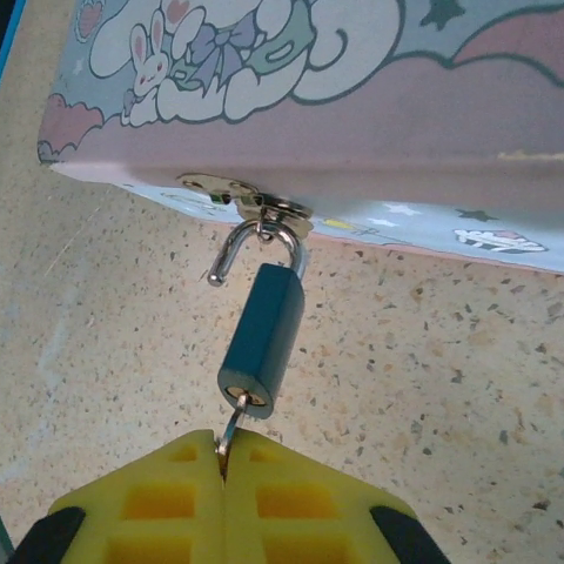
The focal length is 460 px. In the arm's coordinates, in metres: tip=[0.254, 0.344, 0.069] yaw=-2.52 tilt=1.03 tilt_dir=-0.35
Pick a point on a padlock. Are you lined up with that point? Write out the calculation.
Padlock: pixel (257, 355)
Spot straight below the gripper: (363, 452)
Error right in the image ≈ 0.015 m, after correcting for the viewing angle (in raw pixels, the point is left of the landing spot)
Error up in the image ≈ 0.019 m
Image right, in the arm's axes = (cos(yaw), sin(yaw)) = (cos(-2.52), sin(-2.52)) = (-0.813, -0.582)
Image up, in the arm's axes = (-sin(yaw), cos(yaw)) = (0.582, -0.813)
Move = error right * image right + error up * image up = 0.015 * (-0.813, -0.582) + 0.019 * (0.582, -0.813) = (-0.001, -0.024) m
Goal = tip + move = (0.254, 0.344) + (-0.001, -0.024) = (0.253, 0.320) m
Length of the move = sqrt((-0.001)^2 + (-0.024)^2) = 0.024 m
Lined up (within 0.02 m)? 0.024 >= 0.02, so no
